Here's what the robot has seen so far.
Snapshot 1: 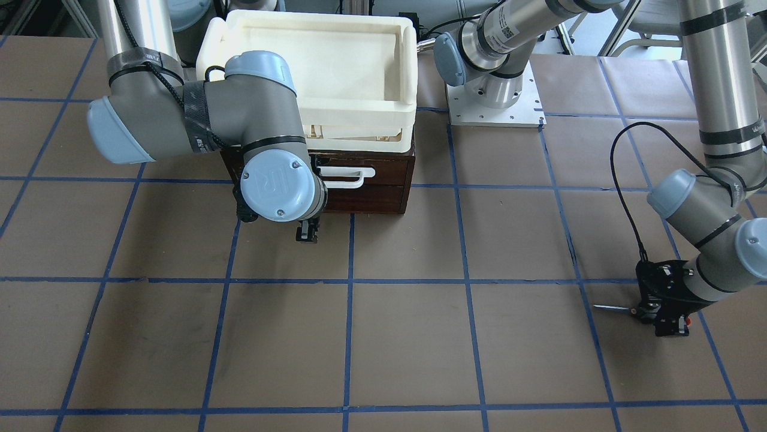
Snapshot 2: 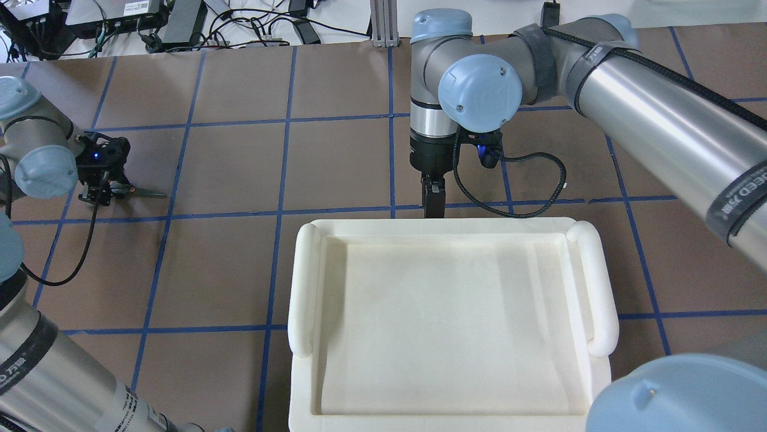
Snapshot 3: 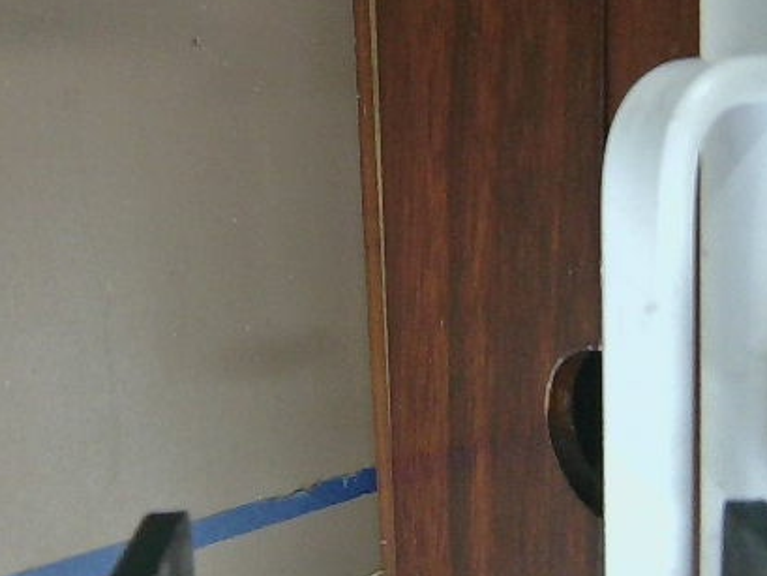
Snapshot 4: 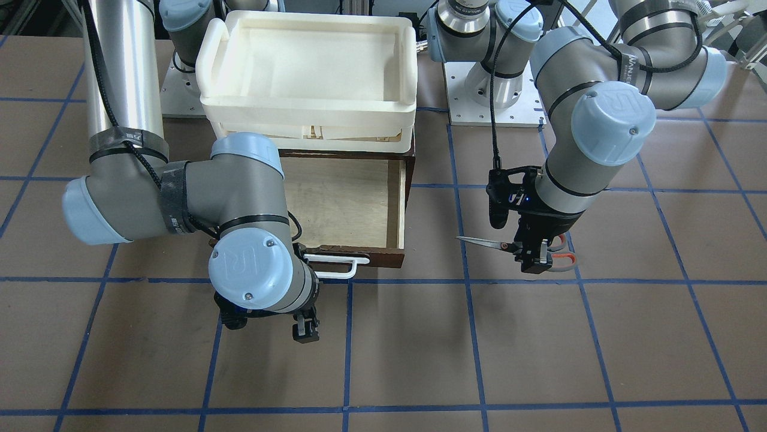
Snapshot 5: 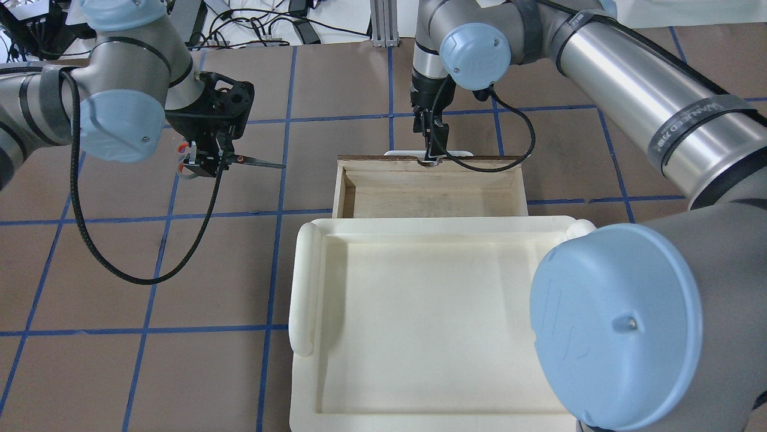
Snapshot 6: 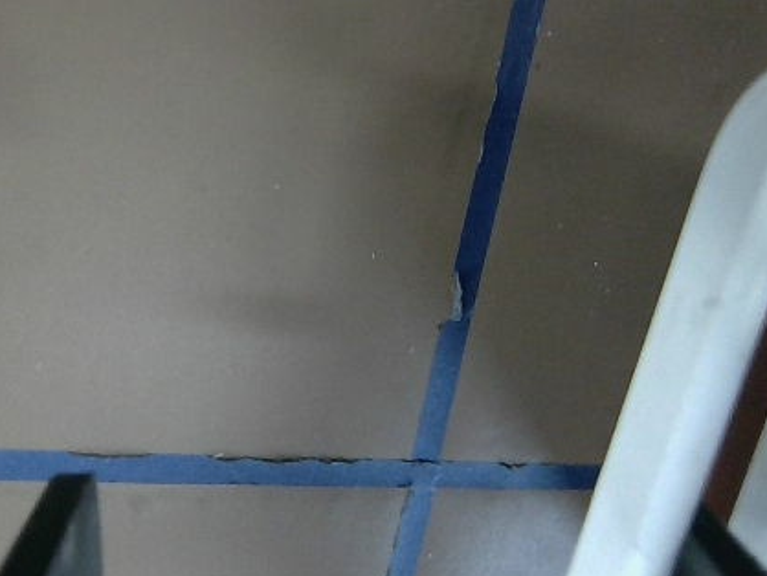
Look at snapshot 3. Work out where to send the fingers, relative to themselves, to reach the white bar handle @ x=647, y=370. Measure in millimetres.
Right 29 millimetres; up 34 millimetres; back 19 millimetres.
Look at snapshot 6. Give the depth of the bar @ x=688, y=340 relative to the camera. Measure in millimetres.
123 millimetres.
